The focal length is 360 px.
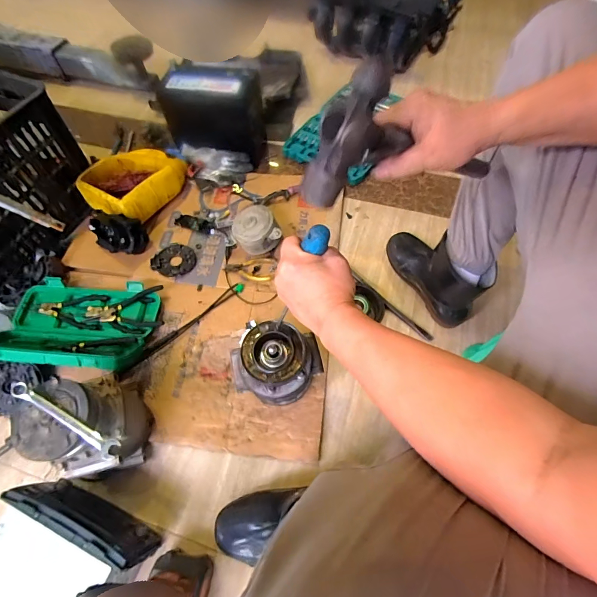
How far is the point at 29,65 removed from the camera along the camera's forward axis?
119.5 cm

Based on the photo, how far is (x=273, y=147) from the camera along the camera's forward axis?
1.088 metres

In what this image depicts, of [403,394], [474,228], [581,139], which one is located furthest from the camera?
[474,228]

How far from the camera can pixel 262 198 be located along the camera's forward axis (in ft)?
2.985

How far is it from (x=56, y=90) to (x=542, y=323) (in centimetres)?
152.1

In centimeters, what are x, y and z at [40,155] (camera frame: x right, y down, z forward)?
(-56.7, -31.6, 78.2)

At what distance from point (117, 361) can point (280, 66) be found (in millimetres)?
1106

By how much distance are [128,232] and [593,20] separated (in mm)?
825

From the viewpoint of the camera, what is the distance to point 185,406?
677 mm

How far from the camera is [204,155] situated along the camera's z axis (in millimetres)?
961

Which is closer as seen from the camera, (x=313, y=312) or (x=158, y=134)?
(x=313, y=312)

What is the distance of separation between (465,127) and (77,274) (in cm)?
83.8

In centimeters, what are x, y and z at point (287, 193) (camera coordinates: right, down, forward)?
(-2.9, -27.3, 92.4)

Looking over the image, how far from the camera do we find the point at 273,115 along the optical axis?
112.5cm

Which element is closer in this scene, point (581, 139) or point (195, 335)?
point (581, 139)

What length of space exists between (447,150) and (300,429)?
50.8 centimetres

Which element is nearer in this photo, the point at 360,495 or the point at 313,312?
the point at 360,495

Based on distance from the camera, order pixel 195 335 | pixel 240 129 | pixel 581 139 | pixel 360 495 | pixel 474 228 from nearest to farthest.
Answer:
pixel 360 495 → pixel 581 139 → pixel 474 228 → pixel 195 335 → pixel 240 129

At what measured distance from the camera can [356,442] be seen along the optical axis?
642 mm

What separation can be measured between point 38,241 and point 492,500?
1025 millimetres

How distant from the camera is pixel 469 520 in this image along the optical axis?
21.9cm

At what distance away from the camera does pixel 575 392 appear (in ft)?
0.943

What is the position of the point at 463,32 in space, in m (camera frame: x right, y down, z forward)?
(0.680, -1.093, 1.460)
